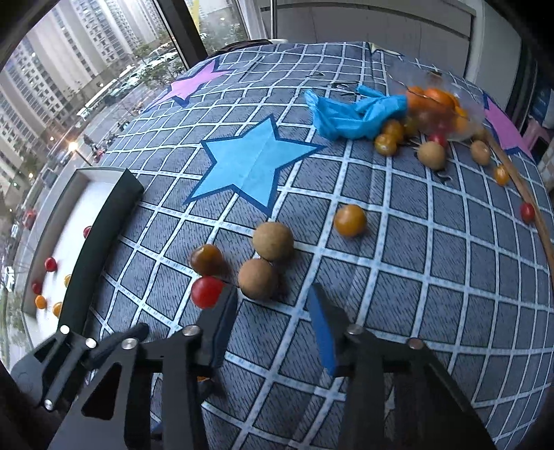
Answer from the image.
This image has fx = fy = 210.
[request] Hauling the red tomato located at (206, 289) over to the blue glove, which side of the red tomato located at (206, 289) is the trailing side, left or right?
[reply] left
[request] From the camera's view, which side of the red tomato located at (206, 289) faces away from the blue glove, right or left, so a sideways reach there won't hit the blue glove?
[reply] left
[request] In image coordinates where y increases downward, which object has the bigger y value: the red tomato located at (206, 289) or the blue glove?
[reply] the red tomato
